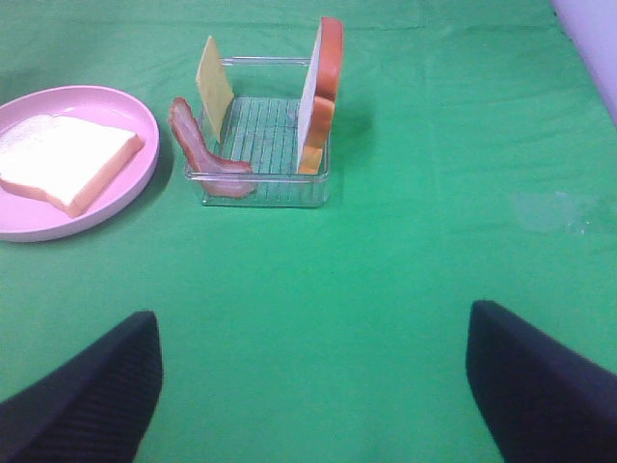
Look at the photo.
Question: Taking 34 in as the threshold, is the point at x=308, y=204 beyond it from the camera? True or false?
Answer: False.

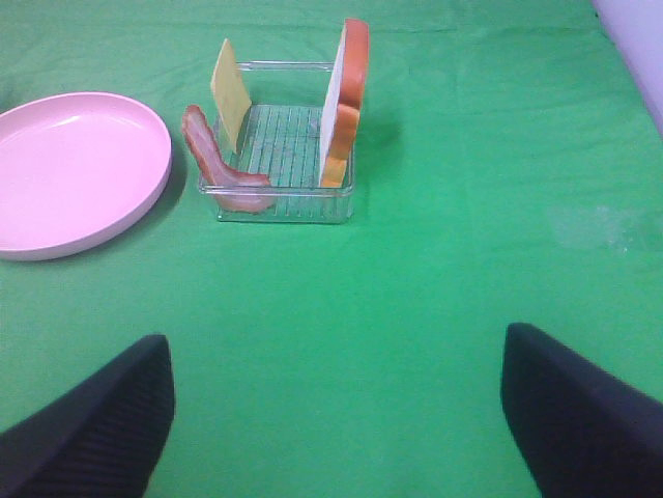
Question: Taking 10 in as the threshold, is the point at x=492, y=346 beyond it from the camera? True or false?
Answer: True.

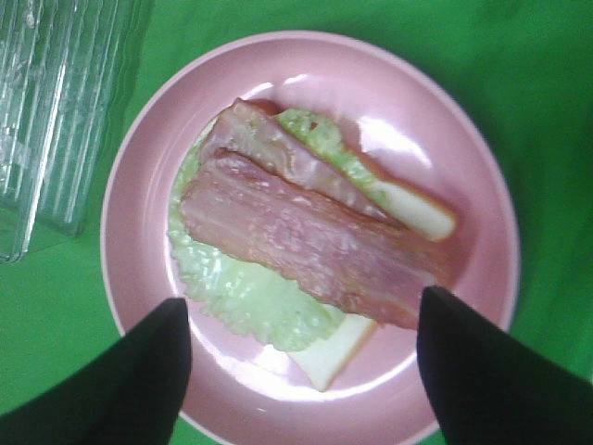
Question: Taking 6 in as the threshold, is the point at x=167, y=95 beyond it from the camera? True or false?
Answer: True.

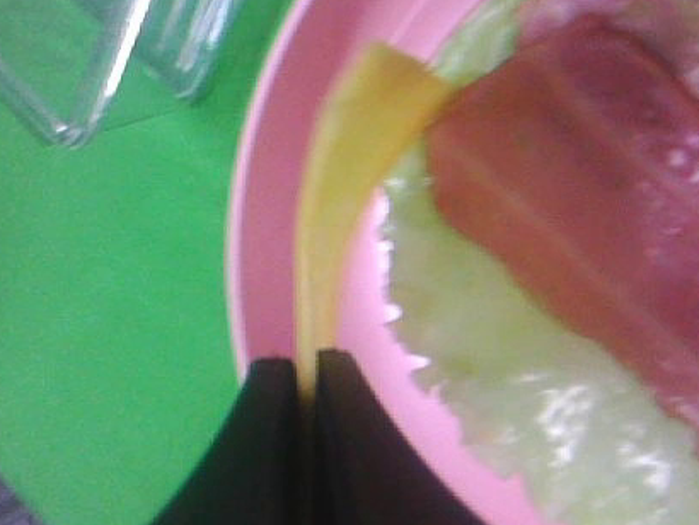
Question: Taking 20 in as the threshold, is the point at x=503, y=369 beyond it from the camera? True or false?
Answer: False.

